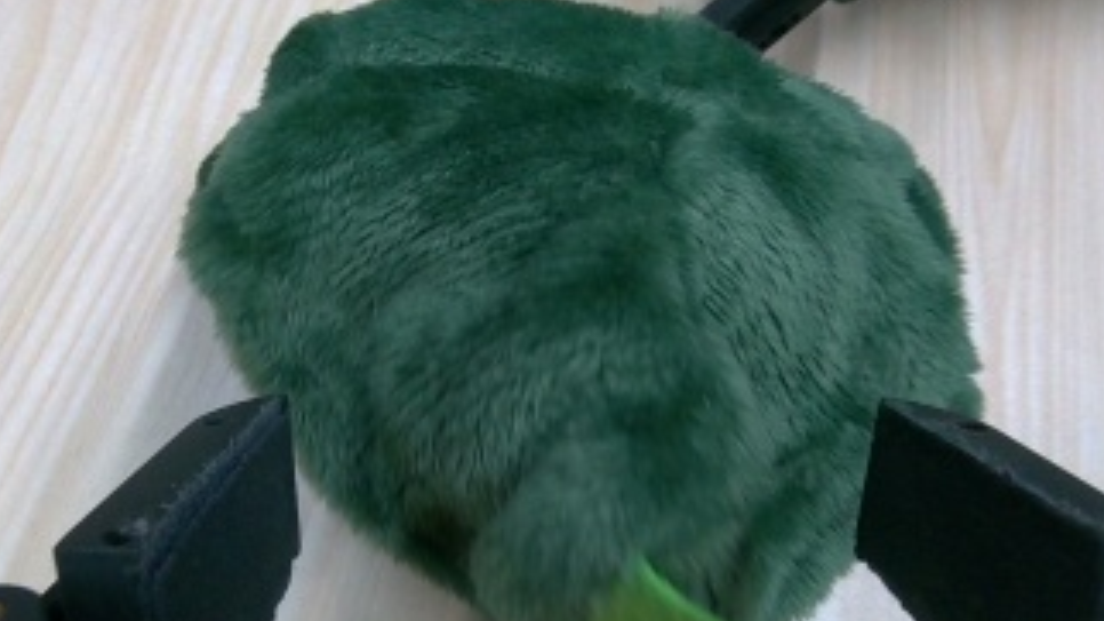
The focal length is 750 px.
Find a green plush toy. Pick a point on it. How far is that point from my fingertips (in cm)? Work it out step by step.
Where the fingertips would meet: pixel (578, 441), depth ≈ 11.4 cm
Green plush toy: pixel (567, 248), depth ≈ 11.1 cm
Forward = object depth − fingertip depth = 11.1 − 11.4 = -0.3 cm
Right of the fingertips ≈ -0.2 cm
Down from the fingertips ≈ -2.9 cm
Straight-line distance = √(forward² + right² + down²) = √((-0.3)² + (-0.2)² + (-2.9)²) = 2.9 cm
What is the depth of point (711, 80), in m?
0.134
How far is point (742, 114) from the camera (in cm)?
12.8
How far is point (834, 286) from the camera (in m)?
0.124
